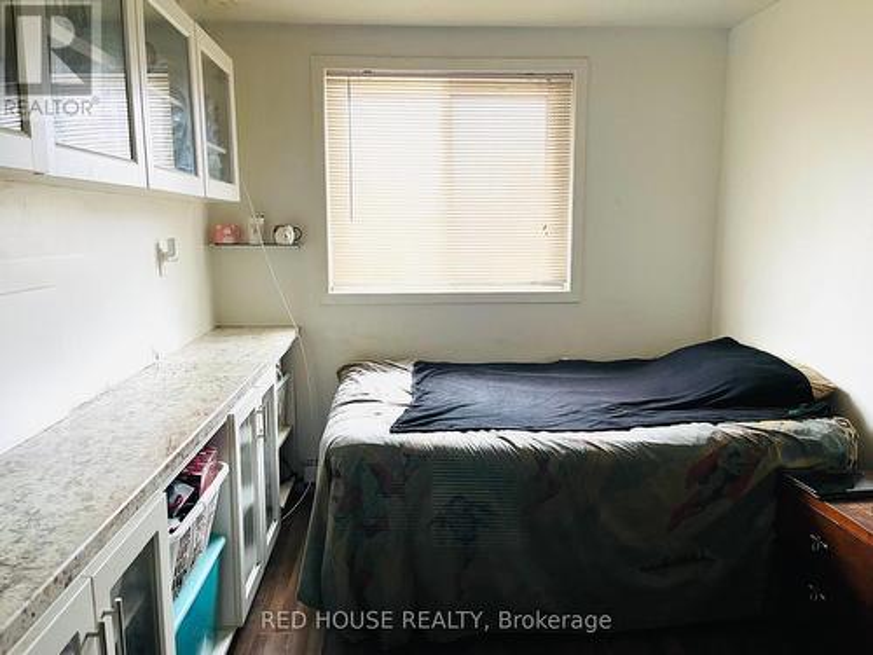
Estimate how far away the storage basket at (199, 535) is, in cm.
164.0
